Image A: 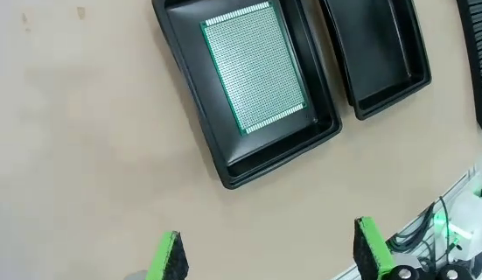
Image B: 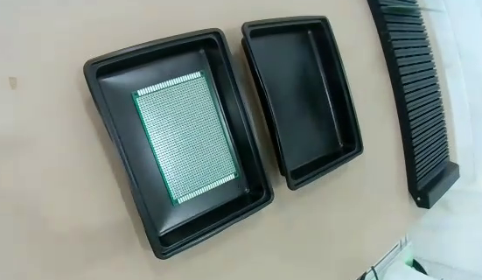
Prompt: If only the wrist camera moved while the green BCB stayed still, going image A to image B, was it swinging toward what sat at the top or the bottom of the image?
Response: the top

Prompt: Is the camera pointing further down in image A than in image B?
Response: yes

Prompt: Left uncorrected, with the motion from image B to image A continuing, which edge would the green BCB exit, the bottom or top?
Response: top

